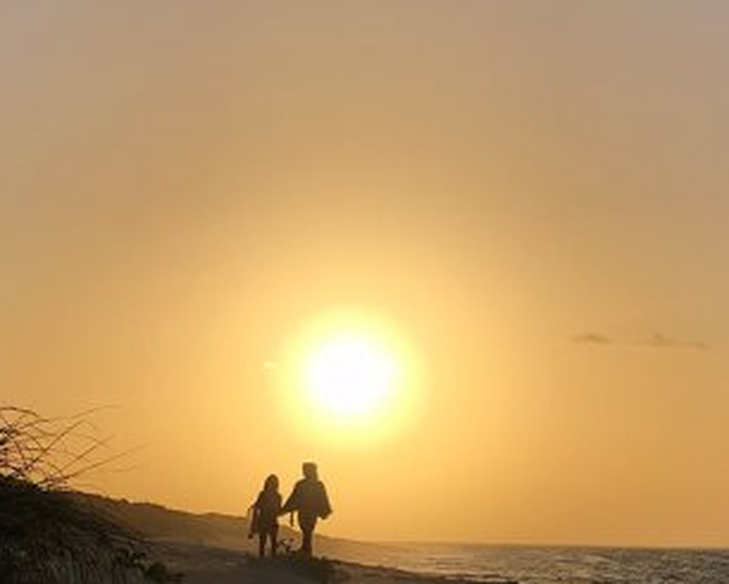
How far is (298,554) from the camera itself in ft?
76.8

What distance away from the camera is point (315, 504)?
24093 millimetres

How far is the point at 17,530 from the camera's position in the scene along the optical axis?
9626 mm

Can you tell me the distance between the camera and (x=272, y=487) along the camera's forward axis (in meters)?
24.3
